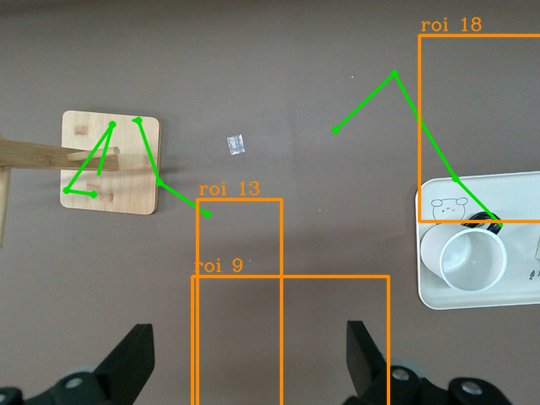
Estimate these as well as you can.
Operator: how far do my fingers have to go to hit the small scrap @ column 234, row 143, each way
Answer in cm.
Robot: 5.2 cm left, 13.1 cm up and 38.5 cm forward in the hand's frame.
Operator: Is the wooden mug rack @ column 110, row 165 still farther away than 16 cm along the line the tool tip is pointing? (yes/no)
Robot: yes
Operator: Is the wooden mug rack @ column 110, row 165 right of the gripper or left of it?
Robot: Left, that's it.
